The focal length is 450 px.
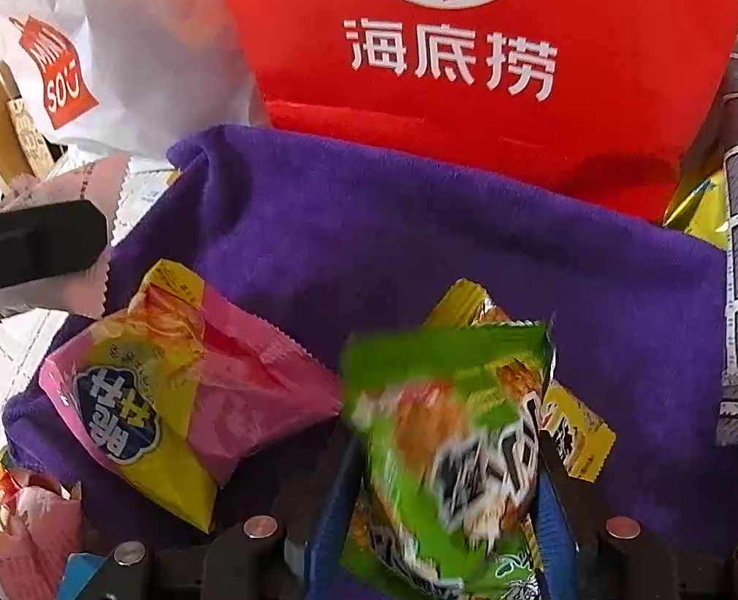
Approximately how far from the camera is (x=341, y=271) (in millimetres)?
220

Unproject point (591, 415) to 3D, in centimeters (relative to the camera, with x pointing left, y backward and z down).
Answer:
(-8.5, -15.4, 4.5)

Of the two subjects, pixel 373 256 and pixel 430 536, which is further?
pixel 373 256

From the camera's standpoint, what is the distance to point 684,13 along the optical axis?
0.102 metres

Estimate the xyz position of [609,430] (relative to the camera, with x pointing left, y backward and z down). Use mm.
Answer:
(-93, -152, 51)

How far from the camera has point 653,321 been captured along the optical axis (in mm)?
169

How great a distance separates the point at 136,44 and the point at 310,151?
0.130 meters

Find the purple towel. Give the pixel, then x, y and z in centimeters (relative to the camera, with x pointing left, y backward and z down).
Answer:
(433, 239), at (-3.1, -21.6, -3.0)

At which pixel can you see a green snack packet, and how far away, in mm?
(454,458), 83 mm

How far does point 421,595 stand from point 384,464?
0.034 m

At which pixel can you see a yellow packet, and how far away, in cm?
(579,437), 14.9 cm

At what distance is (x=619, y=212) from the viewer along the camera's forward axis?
0.188 meters

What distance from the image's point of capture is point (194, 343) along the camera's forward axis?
15.3 cm

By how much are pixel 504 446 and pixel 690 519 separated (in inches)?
4.52

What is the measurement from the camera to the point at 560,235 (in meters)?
0.186

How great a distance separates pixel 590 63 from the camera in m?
0.138

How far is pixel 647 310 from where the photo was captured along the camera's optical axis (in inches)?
6.77

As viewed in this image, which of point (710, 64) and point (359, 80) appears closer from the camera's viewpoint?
point (710, 64)

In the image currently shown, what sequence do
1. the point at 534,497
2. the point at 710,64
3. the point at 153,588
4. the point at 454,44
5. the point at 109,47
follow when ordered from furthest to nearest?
1. the point at 109,47
2. the point at 454,44
3. the point at 710,64
4. the point at 534,497
5. the point at 153,588

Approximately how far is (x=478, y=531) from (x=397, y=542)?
17mm
